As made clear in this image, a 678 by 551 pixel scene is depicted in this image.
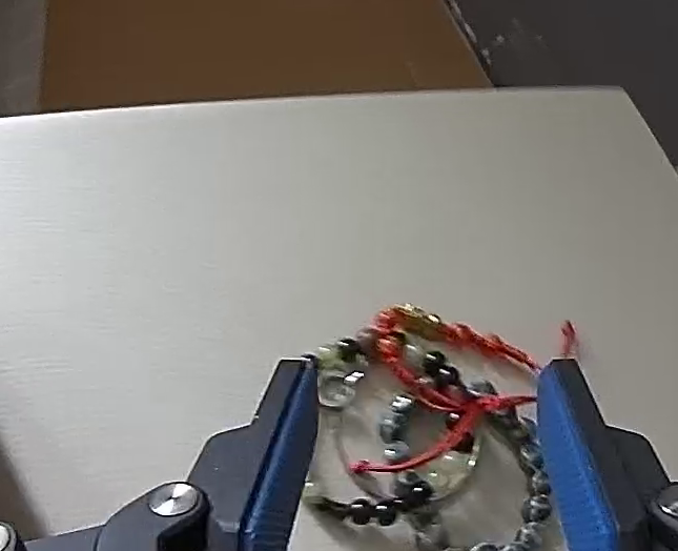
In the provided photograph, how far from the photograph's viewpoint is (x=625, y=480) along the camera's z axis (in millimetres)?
78

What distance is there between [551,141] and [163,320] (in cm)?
19.2

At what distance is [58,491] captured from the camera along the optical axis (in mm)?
171

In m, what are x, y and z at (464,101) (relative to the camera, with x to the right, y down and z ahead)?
(0.057, -0.080, 0.288)

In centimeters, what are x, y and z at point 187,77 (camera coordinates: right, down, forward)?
(-21.1, -26.4, 83.9)

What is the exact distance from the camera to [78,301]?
201 millimetres

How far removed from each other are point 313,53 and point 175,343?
0.79 metres

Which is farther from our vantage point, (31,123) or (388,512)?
(31,123)

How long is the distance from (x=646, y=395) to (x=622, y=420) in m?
0.02

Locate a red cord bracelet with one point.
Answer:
[451, 352]

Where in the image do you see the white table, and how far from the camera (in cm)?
(209, 216), 22.9 cm

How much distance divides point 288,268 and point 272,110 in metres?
0.07

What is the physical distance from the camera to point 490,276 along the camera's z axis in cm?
24.3

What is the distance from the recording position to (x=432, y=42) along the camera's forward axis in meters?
0.99

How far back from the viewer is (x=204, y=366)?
20.2 cm

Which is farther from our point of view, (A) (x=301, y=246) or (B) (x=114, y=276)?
(A) (x=301, y=246)

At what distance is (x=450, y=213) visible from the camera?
25.4cm

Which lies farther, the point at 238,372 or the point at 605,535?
the point at 238,372

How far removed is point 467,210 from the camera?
0.26m
